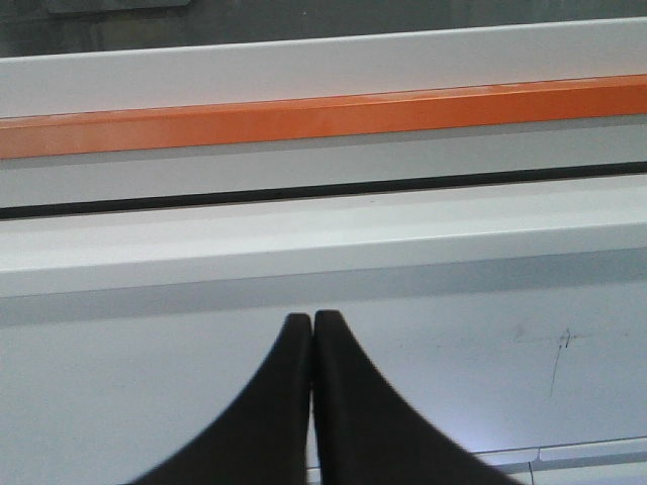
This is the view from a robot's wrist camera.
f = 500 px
point [349, 52] distance to camera	320mm.
point [240, 246] depth value	311mm.
distance from camera to the white panel at [153, 384]	360mm.
point [286, 438] depth value	68mm.
point [148, 198] distance to camera	352mm.
point [497, 426] depth from viewpoint	398mm.
